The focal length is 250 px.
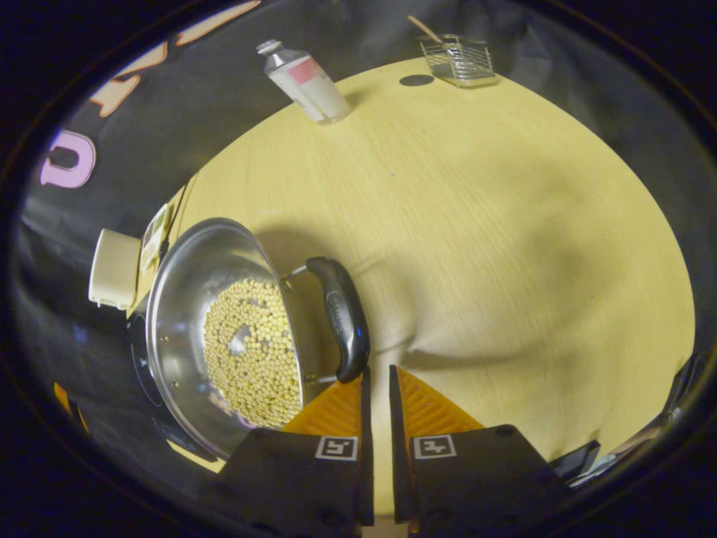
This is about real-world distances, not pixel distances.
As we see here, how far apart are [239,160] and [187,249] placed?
255mm

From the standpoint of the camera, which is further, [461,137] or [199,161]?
[199,161]

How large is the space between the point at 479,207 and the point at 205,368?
0.39 meters

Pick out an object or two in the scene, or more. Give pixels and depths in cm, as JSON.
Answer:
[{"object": "steel pot", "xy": [196, 300], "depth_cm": 26.7}, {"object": "counter", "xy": [495, 223], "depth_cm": 17.5}]

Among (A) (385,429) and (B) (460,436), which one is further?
(A) (385,429)

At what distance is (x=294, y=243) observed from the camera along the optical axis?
0.25 metres

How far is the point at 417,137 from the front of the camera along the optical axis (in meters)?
0.23

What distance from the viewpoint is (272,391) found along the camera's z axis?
8.29 inches

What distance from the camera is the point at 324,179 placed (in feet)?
0.86

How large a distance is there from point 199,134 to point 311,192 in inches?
15.09

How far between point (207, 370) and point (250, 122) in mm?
537

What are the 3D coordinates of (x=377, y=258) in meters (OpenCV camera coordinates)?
(0.017, -0.011, 0.209)

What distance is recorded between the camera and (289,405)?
0.20 meters

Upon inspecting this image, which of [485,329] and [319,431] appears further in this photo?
[485,329]

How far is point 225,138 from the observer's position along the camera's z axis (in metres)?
0.41

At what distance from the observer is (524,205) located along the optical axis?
0.17 meters

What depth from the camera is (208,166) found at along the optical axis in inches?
17.17

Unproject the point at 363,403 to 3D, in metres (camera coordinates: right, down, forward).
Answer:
(0.001, 0.074, 0.100)
